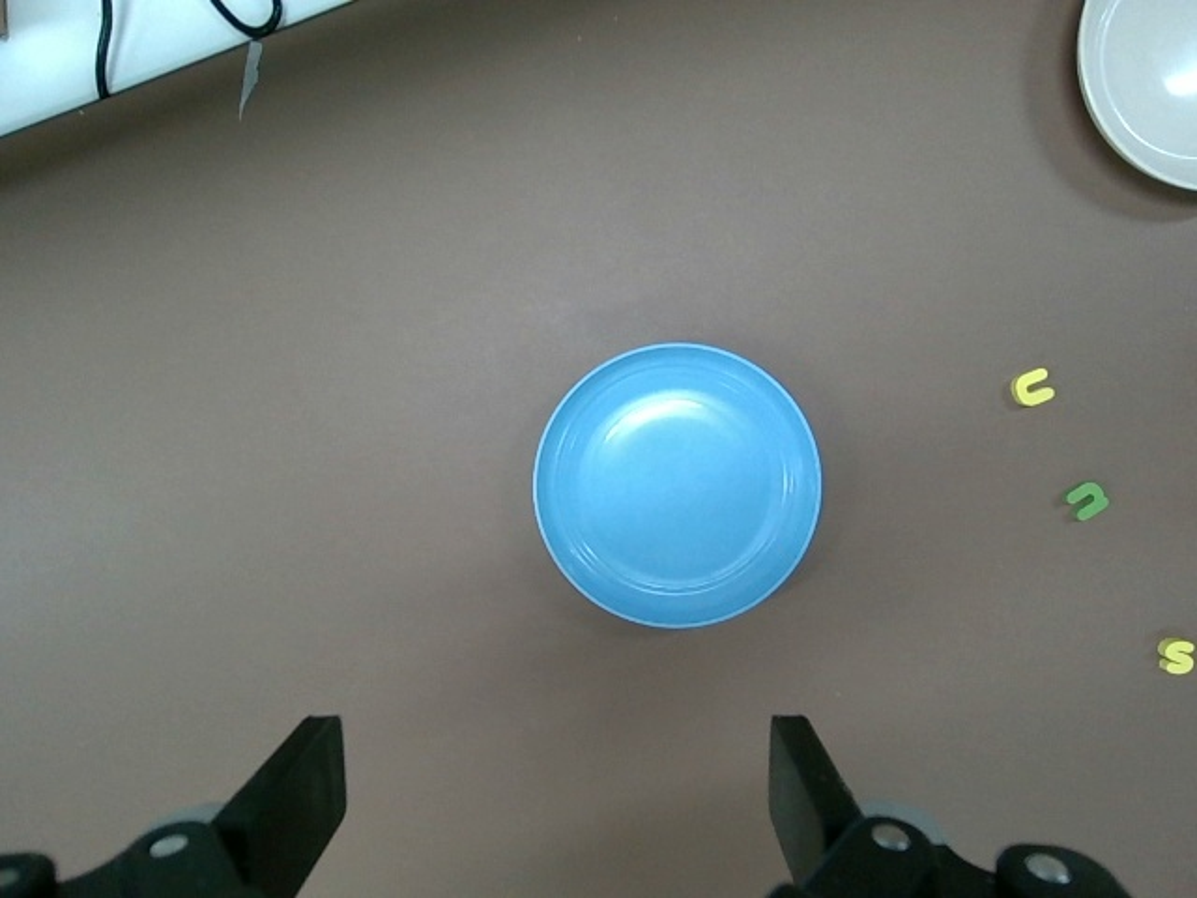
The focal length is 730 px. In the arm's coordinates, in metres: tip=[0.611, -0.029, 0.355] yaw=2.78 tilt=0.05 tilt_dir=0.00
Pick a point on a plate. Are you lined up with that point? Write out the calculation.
Plate: at (679, 476)
Spot straight below the gripper: (615, 490)
Offset right in the picture: about 0.046 m
Offset up in the picture: about 0.010 m
Picture right, in the arm's axes = (cos(yaw), sin(yaw)) = (cos(2.78), sin(2.78)) = (-0.935, 0.354)
Picture up, in the arm's axes = (-sin(yaw), cos(yaw)) = (-0.354, -0.935)
Move = offset right * picture right + offset up * picture up = 0.046 * (-0.935, 0.354) + 0.010 * (-0.354, -0.935) = (-0.047, 0.007) m
New position = tip + move = (0.611, -0.029) + (-0.047, 0.007) = (0.564, -0.022) m
Length of the move = sqrt((-0.047)^2 + 0.007^2) = 0.048 m
Lined up (within 0.02 m)? 0.048 >= 0.02, so no
